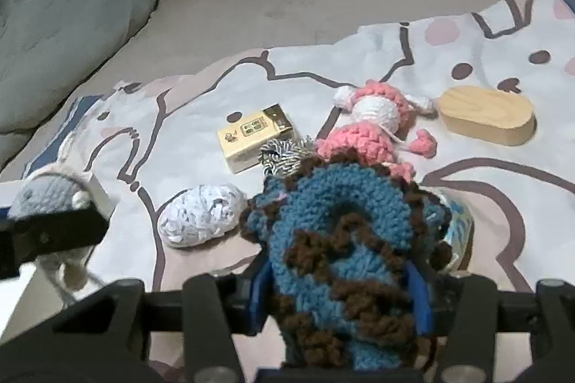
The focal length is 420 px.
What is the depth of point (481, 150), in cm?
35.1
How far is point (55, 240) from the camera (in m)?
0.142
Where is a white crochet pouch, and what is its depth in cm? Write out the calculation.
Pixel: (201, 215)
Edges: (192, 188), (212, 240)
Apparent span = √((212 - 192)² + (240 - 188)²) = 56 px
Actual span ≈ 4.6 cm
Distance = focal length · actual span / apparent span = 420 · 4.6 / 56 = 34.5 cm
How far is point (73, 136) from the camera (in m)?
0.525
